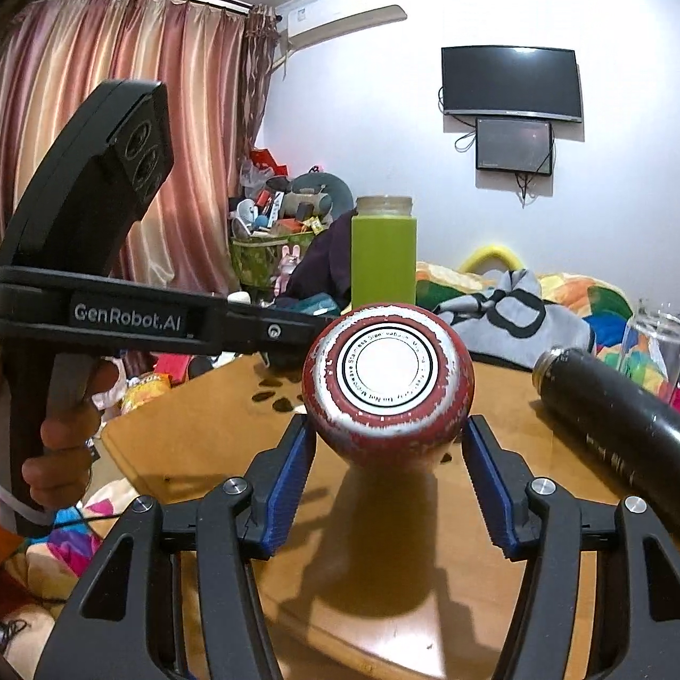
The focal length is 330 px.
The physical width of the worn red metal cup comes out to 2.2 inches.
